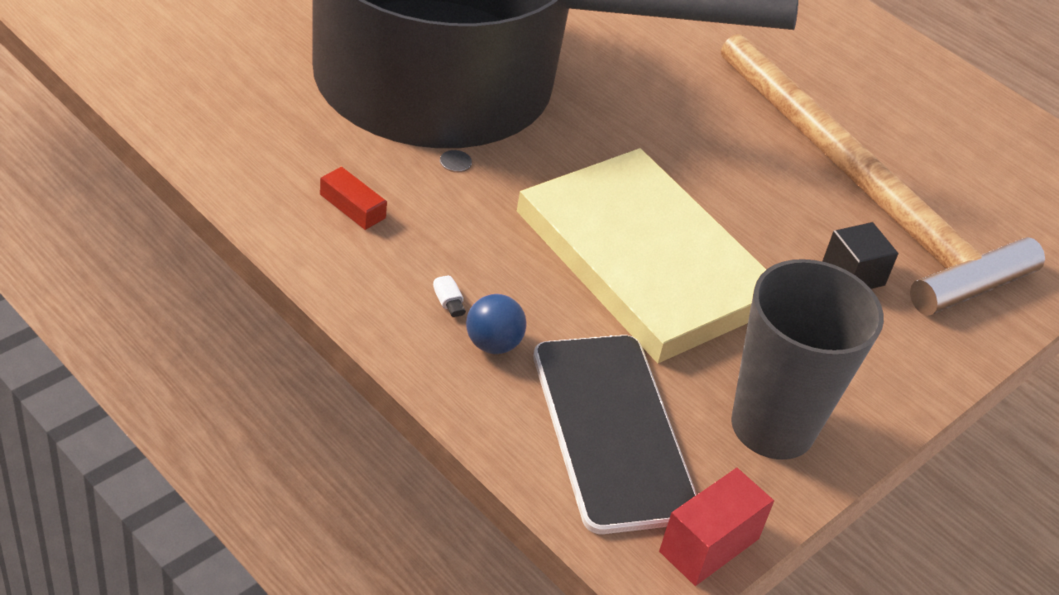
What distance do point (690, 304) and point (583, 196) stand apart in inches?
4.90

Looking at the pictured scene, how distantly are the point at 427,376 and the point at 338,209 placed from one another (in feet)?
0.55

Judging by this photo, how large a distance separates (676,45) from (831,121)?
0.16 m

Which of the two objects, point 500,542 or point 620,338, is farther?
point 500,542

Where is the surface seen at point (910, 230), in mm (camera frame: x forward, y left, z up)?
(1118, -286, 50)

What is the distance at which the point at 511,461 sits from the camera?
0.93m

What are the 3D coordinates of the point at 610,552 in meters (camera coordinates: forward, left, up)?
(0.889, -0.048, -0.152)

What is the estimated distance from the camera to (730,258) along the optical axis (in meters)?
1.06

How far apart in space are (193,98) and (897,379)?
0.56m

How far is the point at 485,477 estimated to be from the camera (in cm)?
91.7

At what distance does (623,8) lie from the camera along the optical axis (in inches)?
43.38

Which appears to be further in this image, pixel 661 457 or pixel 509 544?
pixel 509 544

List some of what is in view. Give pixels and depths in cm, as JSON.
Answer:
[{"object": "plug", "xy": [449, 295], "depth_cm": 100.8}, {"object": "hammer", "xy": [889, 193], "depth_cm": 112.9}]

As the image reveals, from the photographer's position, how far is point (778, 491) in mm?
938

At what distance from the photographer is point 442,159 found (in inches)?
44.14

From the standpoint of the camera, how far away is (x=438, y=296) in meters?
1.01

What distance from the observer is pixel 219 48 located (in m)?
1.19

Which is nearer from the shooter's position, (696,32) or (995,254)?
(995,254)
